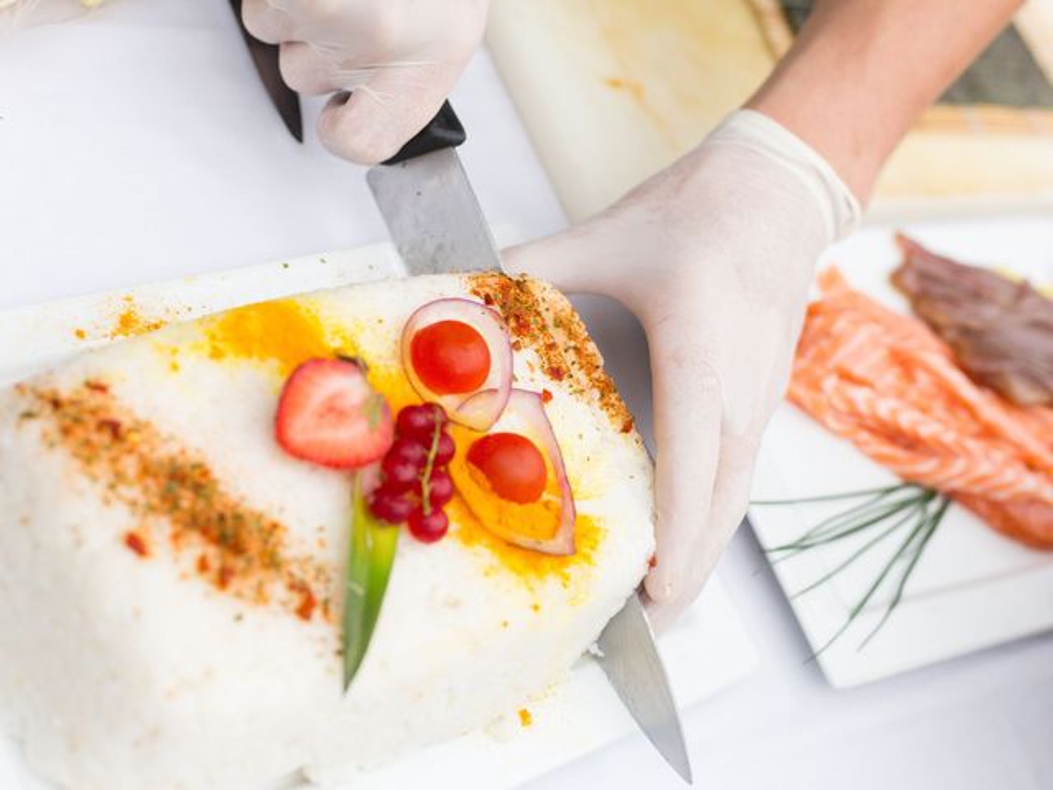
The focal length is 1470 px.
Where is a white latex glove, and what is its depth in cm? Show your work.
Position in the image: (708, 318)
Edges: (668, 619), (732, 116)
Apparent size = √((732 − 668)² + (619 − 116)²) = 507 px
Actual size ≈ 18.0 cm
Distance = focal length × actual size ÷ apparent size = 1470 × 18.0 ÷ 507 = 52.2 cm
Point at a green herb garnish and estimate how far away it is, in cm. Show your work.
Position in the image: (364, 578)
Edges: (346, 688), (361, 473)
Apparent size = √((361 − 346)² + (688 − 473)²) = 216 px
Actual size ≈ 5.8 cm
Distance = focal length × actual size ÷ apparent size = 1470 × 5.8 ÷ 216 = 39.5 cm
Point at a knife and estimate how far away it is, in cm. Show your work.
Position in the image: (469, 246)
Edges: (410, 142), (686, 779)
Apparent size = √((686 − 410)² + (779 − 142)²) = 694 px
Actual size ≈ 23.8 cm
Distance = focal length × actual size ÷ apparent size = 1470 × 23.8 ÷ 694 = 50.4 cm
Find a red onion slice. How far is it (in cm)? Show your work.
Position in the image: (553, 455)
Edges: (514, 390), (563, 555)
Apparent size = √((563 − 514)² + (555 − 390)²) = 172 px
Actual size ≈ 5.1 cm
Distance = focal length × actual size ÷ apparent size = 1470 × 5.1 ÷ 172 = 43.6 cm
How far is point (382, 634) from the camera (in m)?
0.399
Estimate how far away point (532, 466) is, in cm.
42.0
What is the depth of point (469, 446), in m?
0.427
